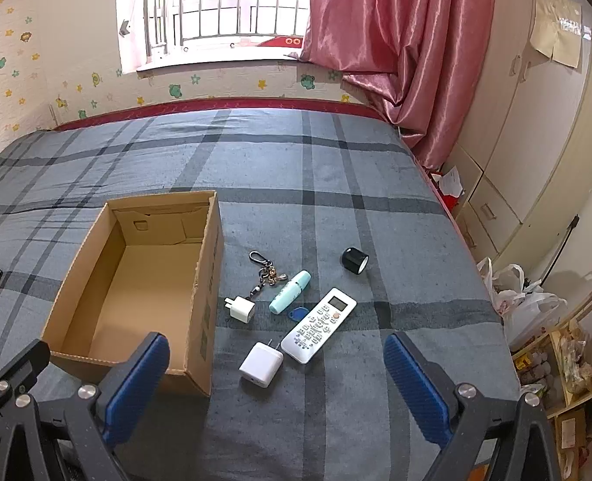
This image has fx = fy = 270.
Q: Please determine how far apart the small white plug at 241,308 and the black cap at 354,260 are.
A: The distance is about 20.7 cm.
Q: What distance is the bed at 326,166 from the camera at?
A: The camera is 71.2 cm from the bed at 326,166.
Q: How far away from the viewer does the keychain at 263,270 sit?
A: Looks like 45.5 cm.
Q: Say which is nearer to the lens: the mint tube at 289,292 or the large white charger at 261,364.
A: The large white charger, by the look of it.
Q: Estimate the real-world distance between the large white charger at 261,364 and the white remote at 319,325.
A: It's about 10.2 cm.
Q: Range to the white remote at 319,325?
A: I'd say 37.0 cm.
